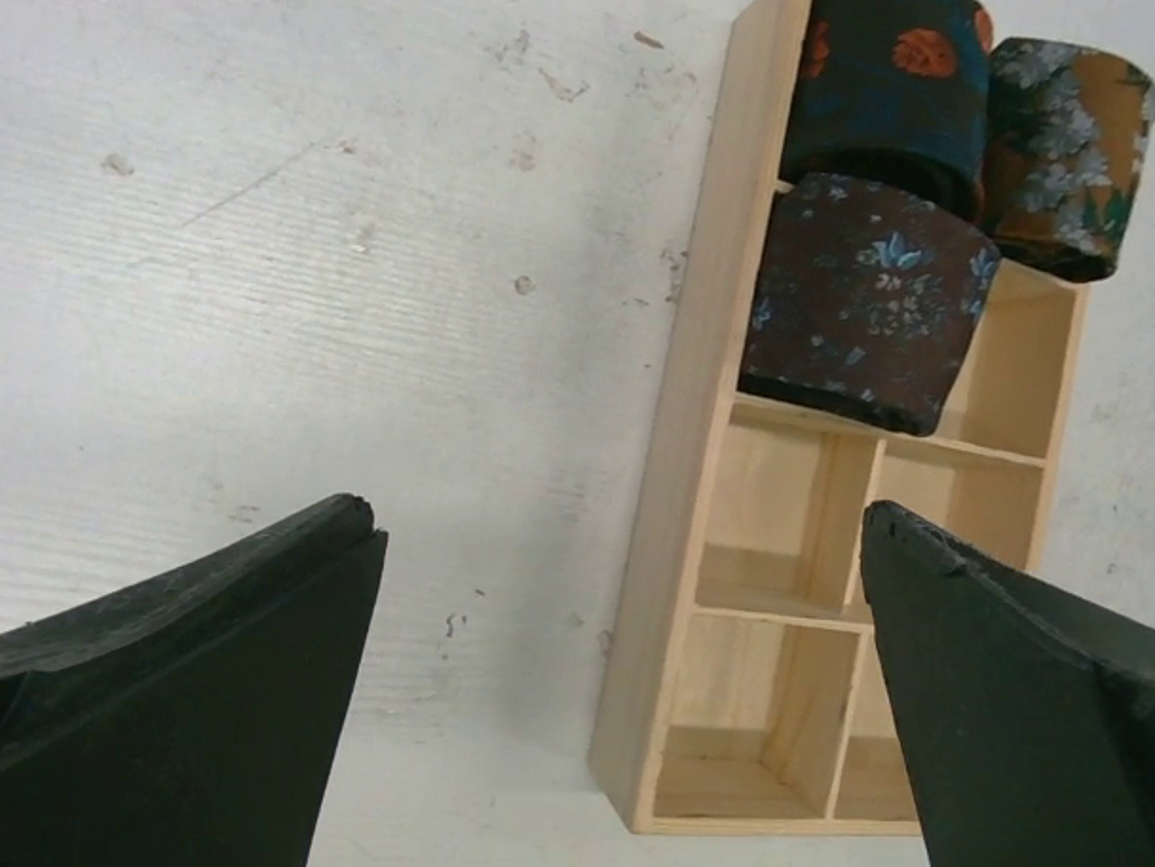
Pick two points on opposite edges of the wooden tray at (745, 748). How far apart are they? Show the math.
True size ≈ 16.6 cm
Edge pixels: (661, 386), (1054, 464)
Size in pixels = √((1054 - 661)² + (464 - 386)²) = 401 px
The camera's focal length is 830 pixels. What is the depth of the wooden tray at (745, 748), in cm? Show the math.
Distance = focal length × true size / size in pixels = 830 × 16.6 / 401 = 34.4 cm
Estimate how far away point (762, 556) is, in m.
0.35
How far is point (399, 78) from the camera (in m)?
0.29
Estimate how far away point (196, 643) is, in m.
0.09
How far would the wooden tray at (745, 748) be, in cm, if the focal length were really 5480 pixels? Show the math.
Distance = focal length × true size / size in pixels = 5480 × 16.6 / 401 = 226.9 cm
